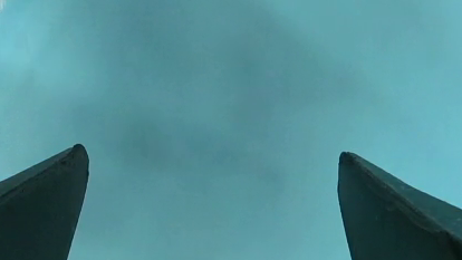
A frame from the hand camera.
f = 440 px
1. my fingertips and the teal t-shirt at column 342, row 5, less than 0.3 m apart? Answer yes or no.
yes
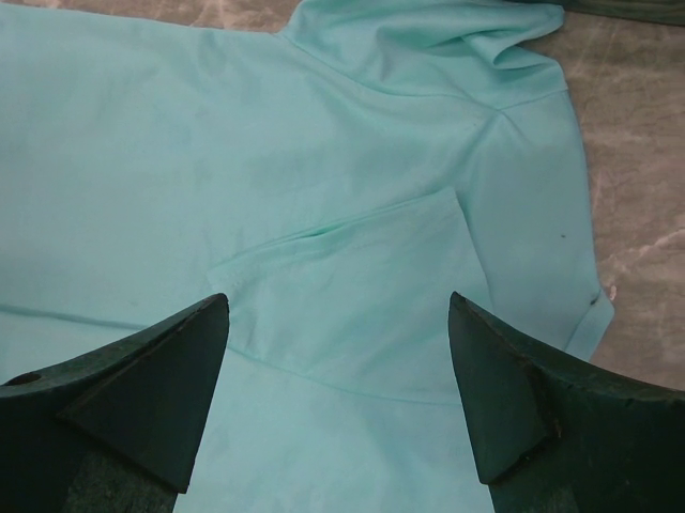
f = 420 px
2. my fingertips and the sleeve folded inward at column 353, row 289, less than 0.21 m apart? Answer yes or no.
yes
